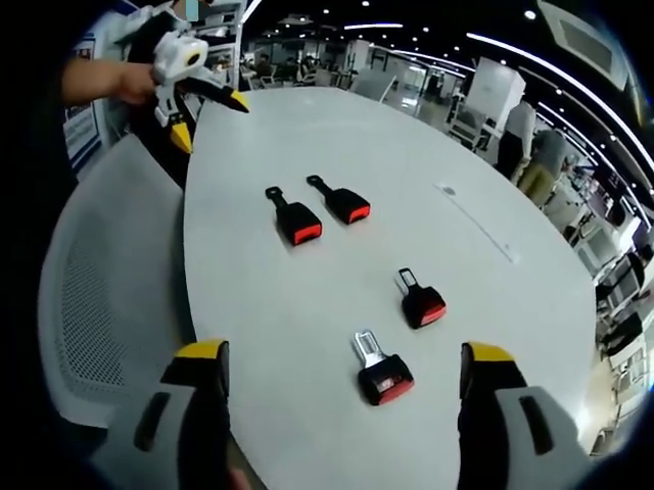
Report the depth value at pixel (209, 361).
1: 3 inches
2: 2 inches
-> 1
Estimate the real-world distance between pixel (153, 195) and pixel (403, 343).
1: 34 inches
2: 9 inches
3: 64 inches
4: 18 inches
-> 4
How far off is pixel (454, 356) from whoever took this picture?
1: 18 inches
2: 9 inches
-> 2
If you stretched a string from pixel (233, 411) straight to pixel (209, 361), how long would it be?
1: 4 inches
2: 6 inches
-> 2
Which lies at a shorter distance from the camera: pixel (233, 411) or pixel (153, 195)?
1: pixel (153, 195)
2: pixel (233, 411)
-> 2
What depth does the camera see pixel (403, 343) at?
1: 9 inches
2: 21 inches
3: 4 inches
-> 1
Work out which of pixel (280, 93) and pixel (431, 101) is closer to the camera.
1: pixel (431, 101)
2: pixel (280, 93)
-> 2
